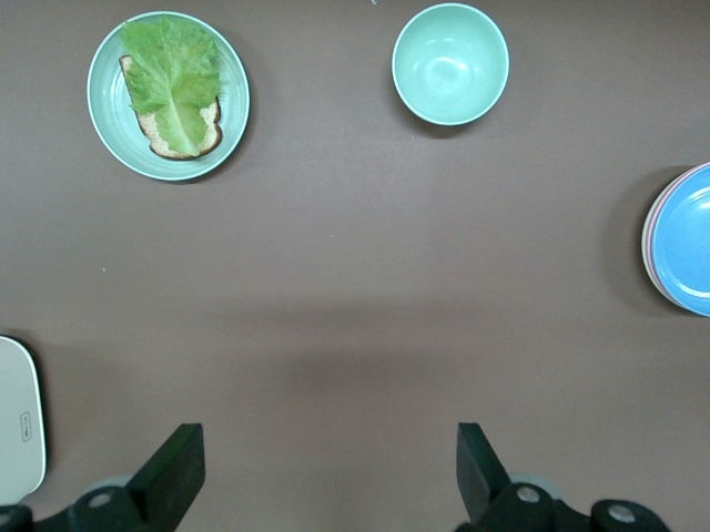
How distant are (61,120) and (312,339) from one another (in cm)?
43.2

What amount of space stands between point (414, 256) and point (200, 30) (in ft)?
1.259

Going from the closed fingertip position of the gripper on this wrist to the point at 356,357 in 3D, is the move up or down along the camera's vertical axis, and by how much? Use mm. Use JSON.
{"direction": "down", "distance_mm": 56}

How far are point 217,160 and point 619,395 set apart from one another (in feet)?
2.048

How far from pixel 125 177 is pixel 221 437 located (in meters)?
0.376

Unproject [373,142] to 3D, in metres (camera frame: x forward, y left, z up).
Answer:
(0.549, -0.019, 0.164)

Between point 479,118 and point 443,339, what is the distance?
0.961ft

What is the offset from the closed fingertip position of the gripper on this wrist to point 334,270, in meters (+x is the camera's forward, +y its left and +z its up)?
(0.406, 0.021, 0.062)

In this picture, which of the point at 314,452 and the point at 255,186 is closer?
the point at 255,186

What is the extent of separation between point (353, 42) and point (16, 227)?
505mm

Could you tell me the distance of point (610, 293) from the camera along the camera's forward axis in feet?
1.879

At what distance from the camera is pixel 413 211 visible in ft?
1.836

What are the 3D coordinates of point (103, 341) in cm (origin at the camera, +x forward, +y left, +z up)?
(58.8, 35.1, -9.8)

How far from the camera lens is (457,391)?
0.591 m

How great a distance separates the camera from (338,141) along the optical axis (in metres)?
0.550

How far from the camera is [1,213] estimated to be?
56.5 centimetres

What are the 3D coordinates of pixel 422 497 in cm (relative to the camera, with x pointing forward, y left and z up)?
(61.2, -9.1, -32.4)

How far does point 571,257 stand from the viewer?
0.567 metres

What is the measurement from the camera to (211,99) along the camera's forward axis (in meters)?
0.533

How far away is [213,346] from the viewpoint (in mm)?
587

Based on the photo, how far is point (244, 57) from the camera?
0.538 m

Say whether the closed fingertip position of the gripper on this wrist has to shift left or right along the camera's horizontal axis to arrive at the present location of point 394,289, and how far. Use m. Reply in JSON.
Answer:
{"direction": "right", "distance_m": 0.058}

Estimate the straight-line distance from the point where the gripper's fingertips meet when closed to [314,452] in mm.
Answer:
485

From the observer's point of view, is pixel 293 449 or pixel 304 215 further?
pixel 293 449
